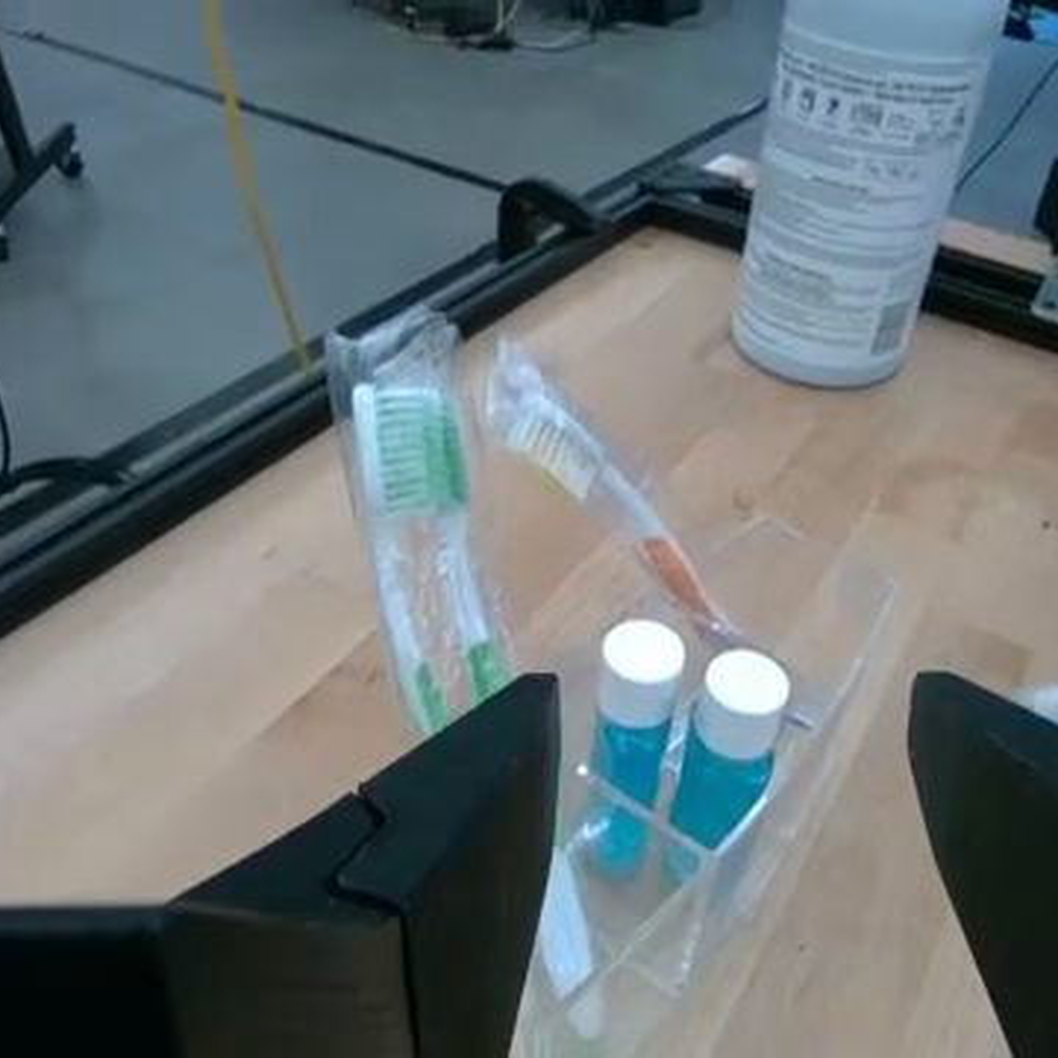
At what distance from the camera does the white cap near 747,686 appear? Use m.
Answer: 0.241 meters
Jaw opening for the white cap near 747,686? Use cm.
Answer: 1.9 centimeters
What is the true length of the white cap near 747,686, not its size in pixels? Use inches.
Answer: 1.1 inches
